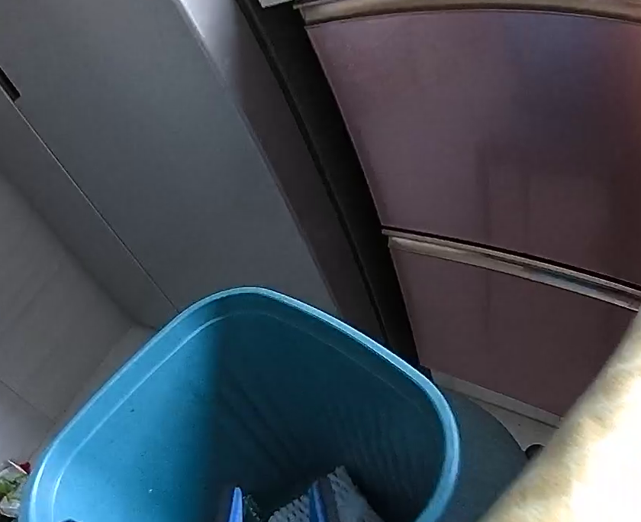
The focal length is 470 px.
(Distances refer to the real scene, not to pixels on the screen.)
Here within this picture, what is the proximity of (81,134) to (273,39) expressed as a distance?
0.384m

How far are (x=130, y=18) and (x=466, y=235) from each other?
0.461 metres

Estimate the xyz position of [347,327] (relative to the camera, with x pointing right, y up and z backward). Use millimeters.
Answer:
(12, -30, -213)

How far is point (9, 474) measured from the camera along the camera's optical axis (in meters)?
1.077

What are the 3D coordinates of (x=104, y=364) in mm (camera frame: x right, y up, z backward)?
(-694, -308, -1363)

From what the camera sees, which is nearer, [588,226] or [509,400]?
[588,226]

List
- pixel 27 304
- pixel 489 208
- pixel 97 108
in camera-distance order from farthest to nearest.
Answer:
pixel 27 304
pixel 97 108
pixel 489 208

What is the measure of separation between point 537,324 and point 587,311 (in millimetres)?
85

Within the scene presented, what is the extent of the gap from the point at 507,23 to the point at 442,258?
33.9 cm

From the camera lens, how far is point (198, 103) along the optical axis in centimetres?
50.0

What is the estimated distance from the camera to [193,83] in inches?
18.84

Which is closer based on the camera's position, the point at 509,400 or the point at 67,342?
the point at 509,400

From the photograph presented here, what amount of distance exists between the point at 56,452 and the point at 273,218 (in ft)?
1.362

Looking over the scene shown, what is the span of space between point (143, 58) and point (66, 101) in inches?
8.97

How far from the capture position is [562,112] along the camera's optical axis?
14.75 inches

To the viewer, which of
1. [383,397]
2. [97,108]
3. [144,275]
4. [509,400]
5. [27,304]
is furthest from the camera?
[27,304]

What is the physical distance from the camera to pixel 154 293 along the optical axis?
1.065 meters

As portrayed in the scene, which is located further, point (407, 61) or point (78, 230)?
point (78, 230)

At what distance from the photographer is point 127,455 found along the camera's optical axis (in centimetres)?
25.1

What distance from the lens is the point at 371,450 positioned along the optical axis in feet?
0.849

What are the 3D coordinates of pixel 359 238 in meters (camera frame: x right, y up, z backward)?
(0.055, 0.033, -0.654)

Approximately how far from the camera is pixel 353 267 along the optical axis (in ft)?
2.219

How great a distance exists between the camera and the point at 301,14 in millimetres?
457
